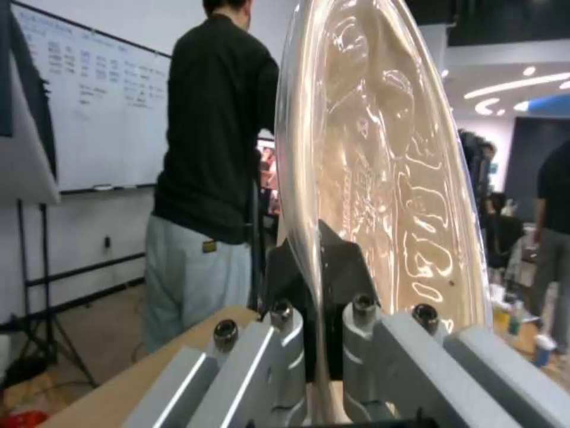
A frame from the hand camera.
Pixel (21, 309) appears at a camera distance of 2.174 meters.
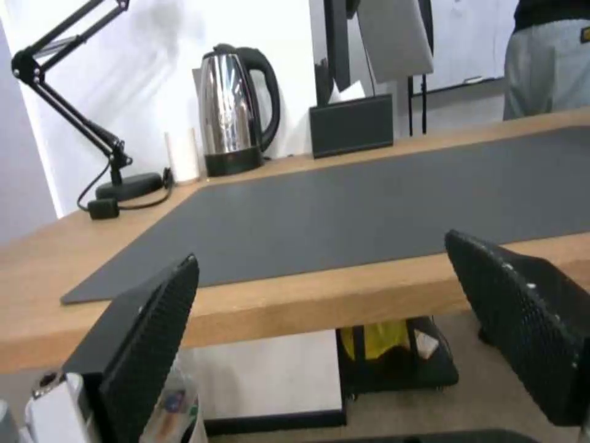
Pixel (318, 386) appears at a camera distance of 1.033 meters.
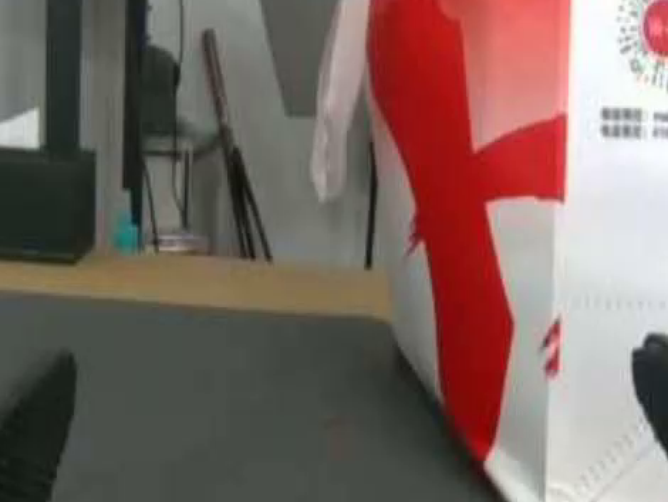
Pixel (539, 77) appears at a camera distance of 0.326 meters.
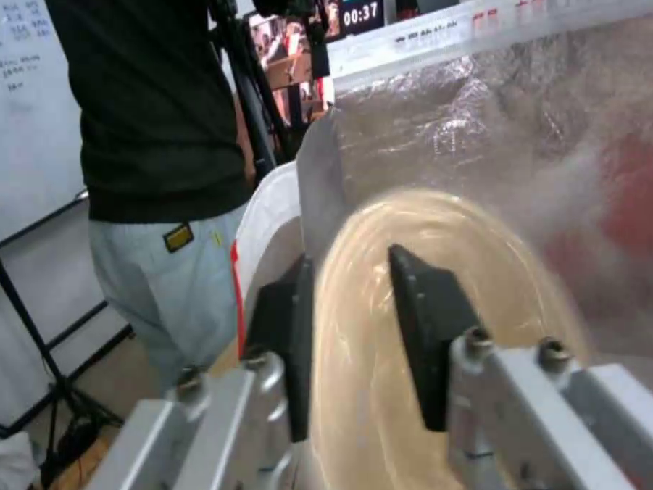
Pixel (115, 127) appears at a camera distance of 0.587 meters.
